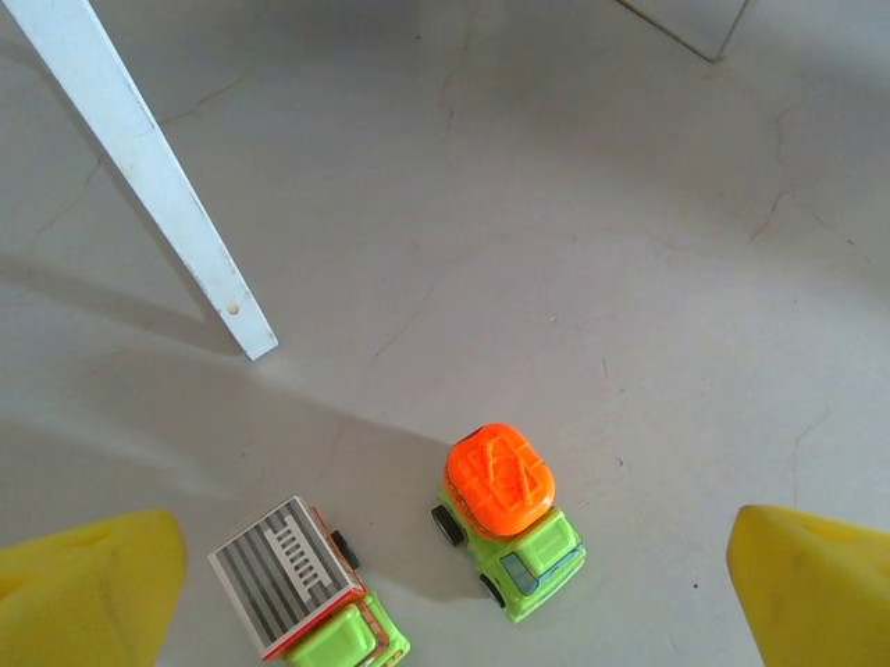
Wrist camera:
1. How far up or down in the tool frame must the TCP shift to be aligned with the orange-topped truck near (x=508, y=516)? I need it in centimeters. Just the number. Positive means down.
3
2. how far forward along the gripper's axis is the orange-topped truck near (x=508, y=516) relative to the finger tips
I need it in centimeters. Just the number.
4
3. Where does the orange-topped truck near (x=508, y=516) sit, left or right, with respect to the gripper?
right
